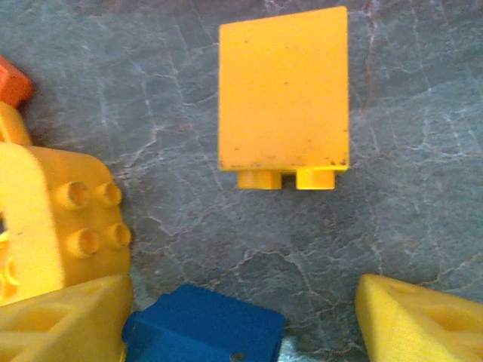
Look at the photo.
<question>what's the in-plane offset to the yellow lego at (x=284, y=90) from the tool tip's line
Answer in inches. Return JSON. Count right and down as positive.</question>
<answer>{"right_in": 0.4, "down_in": -2.4}</answer>
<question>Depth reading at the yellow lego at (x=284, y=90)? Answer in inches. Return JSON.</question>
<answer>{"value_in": 2.8}</answer>
